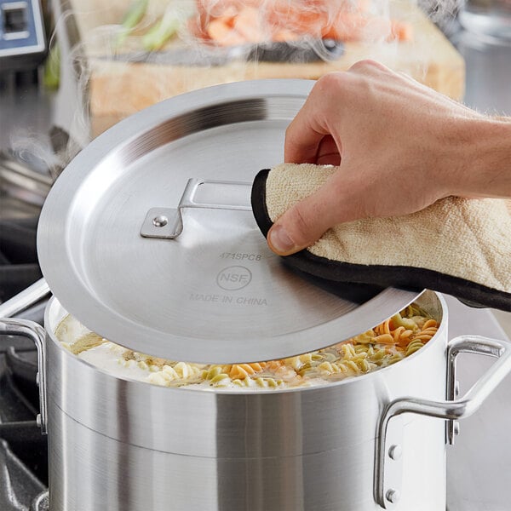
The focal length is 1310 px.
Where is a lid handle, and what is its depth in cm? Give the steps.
Position in the image: (197, 199)
Edge pixels: (140, 229), (251, 183)
Size in pixels = sqrt((251 - 140)^2 + (229 - 183)^2) = 120 px
Physical size ≈ 7.3 cm
Distance = focal length * physical size / size in pixels = 1310 * 7.3 / 120 = 79.7 cm
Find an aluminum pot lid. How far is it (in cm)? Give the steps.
Position in the image: (191, 236)
Edge pixels: (78, 154), (339, 341)
Size in pixels = sqrt((339 - 78)^2 + (341 - 154)^2) = 321 px
Physical size ≈ 19.1 cm
Distance = focal length * physical size / size in pixels = 1310 * 19.1 / 321 = 77.9 cm
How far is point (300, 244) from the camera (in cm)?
74.7
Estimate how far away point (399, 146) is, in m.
0.72
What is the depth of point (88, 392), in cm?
73.8
